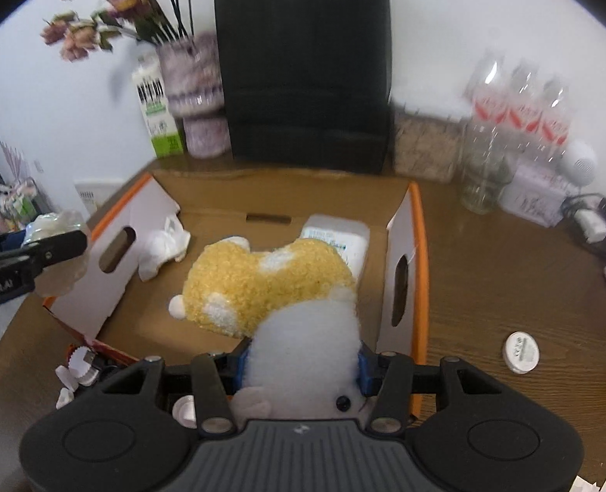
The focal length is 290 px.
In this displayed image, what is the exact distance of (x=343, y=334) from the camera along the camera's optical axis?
10.9 cm

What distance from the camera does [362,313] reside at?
0.249 meters

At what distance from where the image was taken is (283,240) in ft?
1.065

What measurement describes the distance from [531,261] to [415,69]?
0.337m

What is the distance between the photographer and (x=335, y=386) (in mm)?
91

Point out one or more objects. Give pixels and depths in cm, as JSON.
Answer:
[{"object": "yellow-and-white plush toy", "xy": [264, 283], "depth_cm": 13.1}]

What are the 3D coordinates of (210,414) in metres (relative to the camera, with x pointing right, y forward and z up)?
(-0.022, 0.057, -0.039)

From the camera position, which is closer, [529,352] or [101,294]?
[529,352]

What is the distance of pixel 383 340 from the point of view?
0.218m

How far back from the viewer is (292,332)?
10.8cm

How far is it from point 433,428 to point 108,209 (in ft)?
1.807

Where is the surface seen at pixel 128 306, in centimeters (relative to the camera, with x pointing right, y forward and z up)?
(-19.5, 27.4, -6.4)

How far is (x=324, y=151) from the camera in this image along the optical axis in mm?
422

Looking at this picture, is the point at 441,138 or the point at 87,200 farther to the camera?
the point at 87,200

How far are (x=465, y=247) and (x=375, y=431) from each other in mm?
307

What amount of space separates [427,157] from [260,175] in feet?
0.790

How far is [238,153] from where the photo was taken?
47.3cm

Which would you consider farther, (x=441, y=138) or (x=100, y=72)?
(x=100, y=72)
